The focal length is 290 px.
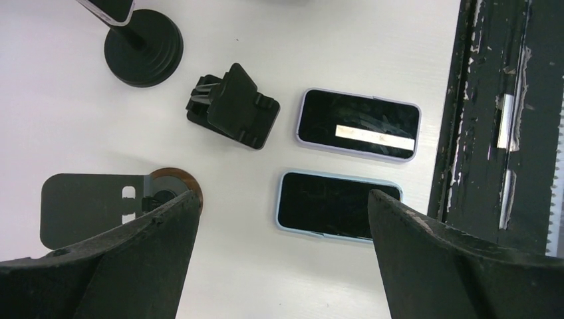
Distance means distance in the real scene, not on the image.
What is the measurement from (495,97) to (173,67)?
42.9 cm

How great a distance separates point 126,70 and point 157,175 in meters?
0.154

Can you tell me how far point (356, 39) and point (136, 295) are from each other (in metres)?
0.389

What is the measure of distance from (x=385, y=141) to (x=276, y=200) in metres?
0.156

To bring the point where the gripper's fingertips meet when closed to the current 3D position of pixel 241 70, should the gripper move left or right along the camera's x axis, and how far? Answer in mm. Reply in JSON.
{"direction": "left", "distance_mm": 45}

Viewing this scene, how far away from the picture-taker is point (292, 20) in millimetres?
398

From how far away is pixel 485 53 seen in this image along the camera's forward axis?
0.368 meters

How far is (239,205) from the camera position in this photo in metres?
0.376

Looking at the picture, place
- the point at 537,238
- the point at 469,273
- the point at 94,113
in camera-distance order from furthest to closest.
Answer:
the point at 94,113 → the point at 537,238 → the point at 469,273

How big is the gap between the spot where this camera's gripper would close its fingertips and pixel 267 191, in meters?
0.227

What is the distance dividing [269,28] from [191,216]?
34.0 centimetres

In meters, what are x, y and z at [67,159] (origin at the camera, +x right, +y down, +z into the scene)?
(-0.313, -0.002, 0.407)

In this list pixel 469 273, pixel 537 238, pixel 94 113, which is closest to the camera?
pixel 469 273

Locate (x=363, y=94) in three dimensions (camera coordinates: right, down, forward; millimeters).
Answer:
(101, -86, 377)

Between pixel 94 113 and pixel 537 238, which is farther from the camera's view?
pixel 94 113

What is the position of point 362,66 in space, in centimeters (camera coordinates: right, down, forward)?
(10.2, -12.5, 38.1)

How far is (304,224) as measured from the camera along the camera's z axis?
13.97 inches

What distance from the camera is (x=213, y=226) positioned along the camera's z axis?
37.6 cm

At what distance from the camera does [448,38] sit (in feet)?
1.232

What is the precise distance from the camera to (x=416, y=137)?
35.6cm

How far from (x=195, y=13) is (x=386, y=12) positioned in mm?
269

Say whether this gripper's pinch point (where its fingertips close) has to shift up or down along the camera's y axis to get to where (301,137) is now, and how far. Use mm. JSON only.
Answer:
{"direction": "up", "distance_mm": 48}

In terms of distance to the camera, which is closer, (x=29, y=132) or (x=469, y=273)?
(x=469, y=273)

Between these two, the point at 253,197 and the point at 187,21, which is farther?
the point at 187,21

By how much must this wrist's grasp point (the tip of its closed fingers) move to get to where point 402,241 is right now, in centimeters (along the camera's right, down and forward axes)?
(4.4, 1.1, -4.6)

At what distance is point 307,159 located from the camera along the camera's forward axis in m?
0.374

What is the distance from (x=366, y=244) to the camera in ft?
1.166
